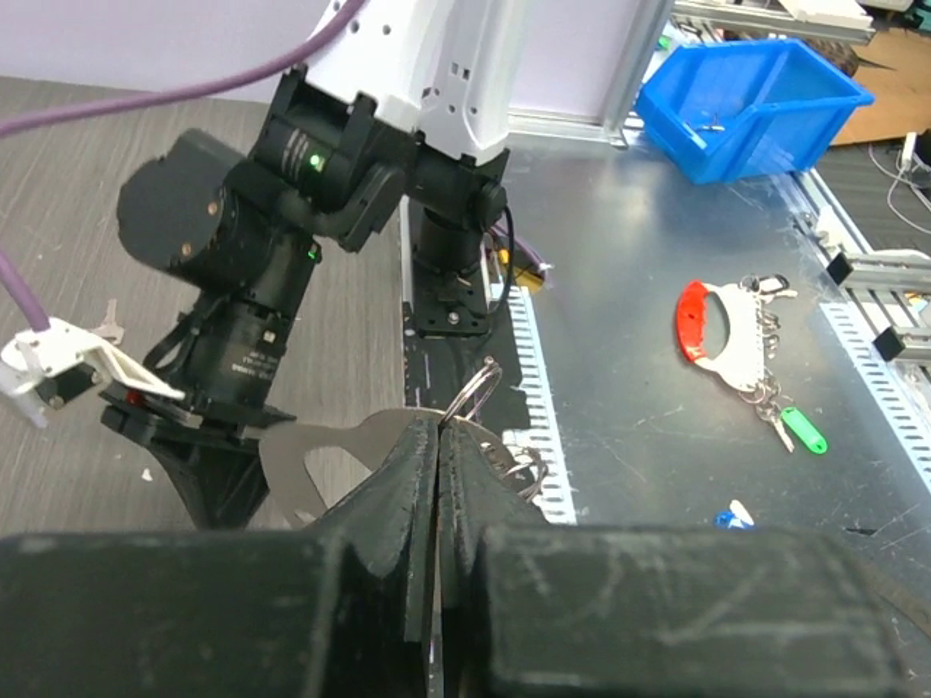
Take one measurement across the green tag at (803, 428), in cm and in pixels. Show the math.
Actual span ≈ 4.9 cm
Edge pixels: (785, 409), (824, 451)
Span in the image = √((824 - 785)² + (451 - 409)²) = 57 px
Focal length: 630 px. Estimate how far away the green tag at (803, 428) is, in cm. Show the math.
Depth = focal length · actual span / span in the image = 630 · 4.9 / 57 = 54.2 cm
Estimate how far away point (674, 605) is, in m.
0.03
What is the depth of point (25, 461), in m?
0.45
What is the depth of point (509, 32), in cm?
44.2
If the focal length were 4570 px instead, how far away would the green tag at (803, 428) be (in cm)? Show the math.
Depth = focal length · actual span / span in the image = 4570 · 4.9 / 57 = 392.9 cm
